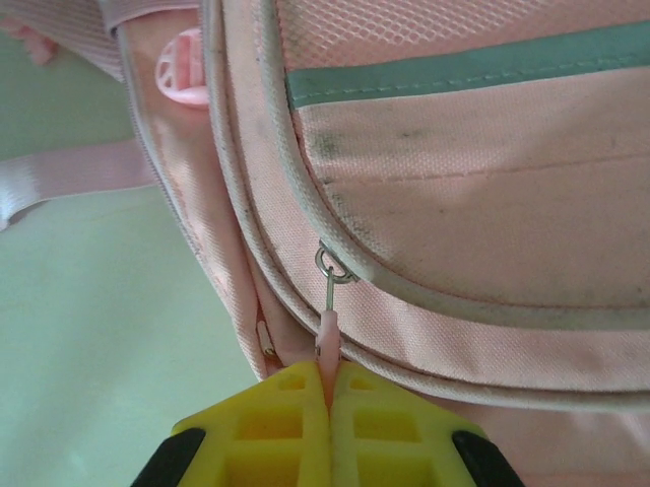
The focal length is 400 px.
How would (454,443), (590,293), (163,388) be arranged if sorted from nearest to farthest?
(454,443), (590,293), (163,388)

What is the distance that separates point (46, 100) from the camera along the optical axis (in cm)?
20.1

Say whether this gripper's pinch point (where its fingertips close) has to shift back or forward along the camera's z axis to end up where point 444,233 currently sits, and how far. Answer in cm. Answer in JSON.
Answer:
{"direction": "forward", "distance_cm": 2.2}

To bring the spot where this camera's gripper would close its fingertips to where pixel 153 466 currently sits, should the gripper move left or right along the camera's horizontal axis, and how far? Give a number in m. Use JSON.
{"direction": "left", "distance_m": 0.025}

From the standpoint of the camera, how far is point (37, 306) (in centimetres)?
19.5

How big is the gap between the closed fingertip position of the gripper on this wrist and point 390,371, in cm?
4.1

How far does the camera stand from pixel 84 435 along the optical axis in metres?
0.191

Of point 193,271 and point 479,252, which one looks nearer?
point 479,252

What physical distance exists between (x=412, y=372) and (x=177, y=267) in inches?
4.96

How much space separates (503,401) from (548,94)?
0.093 meters

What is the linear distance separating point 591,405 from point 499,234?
0.062m

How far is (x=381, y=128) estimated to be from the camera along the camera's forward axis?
4.51 inches

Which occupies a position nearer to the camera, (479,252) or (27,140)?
(479,252)

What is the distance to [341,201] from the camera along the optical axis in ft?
0.378

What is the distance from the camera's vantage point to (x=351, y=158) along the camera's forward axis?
4.48 inches

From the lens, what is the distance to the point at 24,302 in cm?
19.5

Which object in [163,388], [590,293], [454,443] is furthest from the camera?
[163,388]

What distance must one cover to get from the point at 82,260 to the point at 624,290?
22.2cm

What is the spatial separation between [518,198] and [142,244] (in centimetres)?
16.9

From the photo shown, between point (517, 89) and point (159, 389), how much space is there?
19.4 cm

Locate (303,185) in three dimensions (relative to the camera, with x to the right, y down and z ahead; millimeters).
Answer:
(-6, -17, 114)

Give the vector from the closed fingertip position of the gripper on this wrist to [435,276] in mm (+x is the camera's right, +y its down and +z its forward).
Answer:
(31, -24, 22)

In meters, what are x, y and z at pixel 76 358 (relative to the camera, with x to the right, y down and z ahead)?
(-0.121, 0.056, 0.193)

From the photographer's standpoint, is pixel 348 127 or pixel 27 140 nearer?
pixel 348 127

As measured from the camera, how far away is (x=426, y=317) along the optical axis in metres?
0.121

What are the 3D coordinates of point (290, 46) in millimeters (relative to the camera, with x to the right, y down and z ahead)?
(-9, -57, 115)

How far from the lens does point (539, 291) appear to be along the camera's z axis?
113mm
